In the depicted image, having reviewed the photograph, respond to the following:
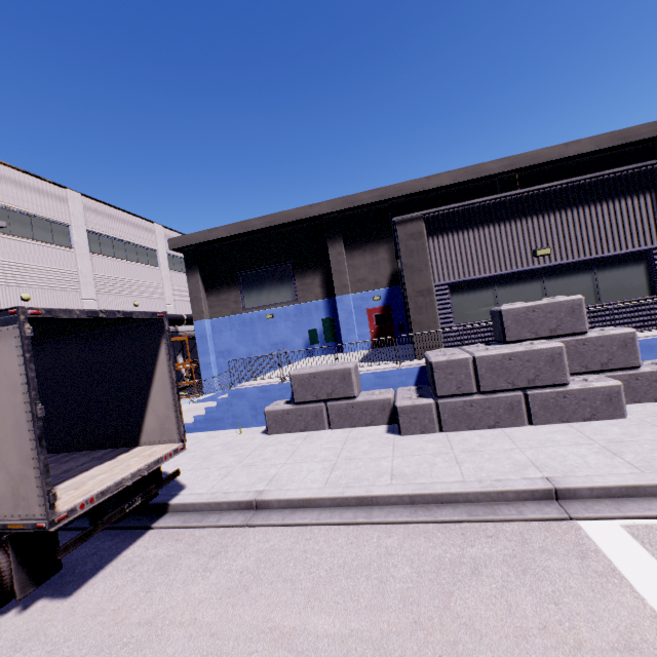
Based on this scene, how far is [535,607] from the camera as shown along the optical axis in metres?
3.41

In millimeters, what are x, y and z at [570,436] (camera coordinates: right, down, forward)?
(4956, 2220, 6734)

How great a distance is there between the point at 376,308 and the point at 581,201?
11213mm

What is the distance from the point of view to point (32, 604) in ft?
15.1

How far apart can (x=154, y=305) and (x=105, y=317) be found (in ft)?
84.4

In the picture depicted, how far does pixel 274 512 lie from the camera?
5.91 meters

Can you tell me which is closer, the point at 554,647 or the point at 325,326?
the point at 554,647

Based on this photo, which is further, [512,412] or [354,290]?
[354,290]

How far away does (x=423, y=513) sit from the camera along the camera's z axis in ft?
17.1

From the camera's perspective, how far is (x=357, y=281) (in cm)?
2014

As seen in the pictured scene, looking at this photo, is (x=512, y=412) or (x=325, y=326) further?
(x=325, y=326)

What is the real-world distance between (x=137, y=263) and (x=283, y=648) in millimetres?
29592

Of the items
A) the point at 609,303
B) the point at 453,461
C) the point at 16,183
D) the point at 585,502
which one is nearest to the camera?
the point at 585,502

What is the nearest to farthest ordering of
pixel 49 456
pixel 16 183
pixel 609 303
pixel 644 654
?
pixel 644 654, pixel 49 456, pixel 609 303, pixel 16 183

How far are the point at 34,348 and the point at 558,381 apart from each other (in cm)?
1203

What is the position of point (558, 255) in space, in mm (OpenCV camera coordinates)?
(7509, -2391, 10703)

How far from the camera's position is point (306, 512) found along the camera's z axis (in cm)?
575

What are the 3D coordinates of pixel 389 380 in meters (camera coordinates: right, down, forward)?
(1.91, 1.62, 10.28)

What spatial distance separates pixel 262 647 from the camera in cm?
343

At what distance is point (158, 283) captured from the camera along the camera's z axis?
2925 cm

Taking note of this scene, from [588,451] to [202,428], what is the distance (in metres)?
11.0

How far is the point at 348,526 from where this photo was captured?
17.4ft

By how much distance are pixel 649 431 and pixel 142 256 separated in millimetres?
31990
